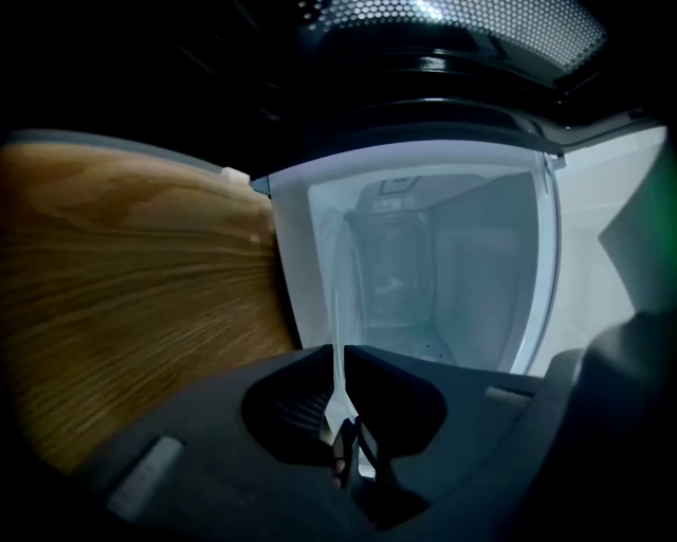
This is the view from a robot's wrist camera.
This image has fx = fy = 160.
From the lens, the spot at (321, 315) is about 11 centimetres away.
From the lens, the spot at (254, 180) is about 8 centimetres away.
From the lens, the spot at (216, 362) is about 6 centimetres away.
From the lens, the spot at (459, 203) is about 20 centimetres away.
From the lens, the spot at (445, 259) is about 28 centimetres away.
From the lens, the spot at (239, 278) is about 9 centimetres away.
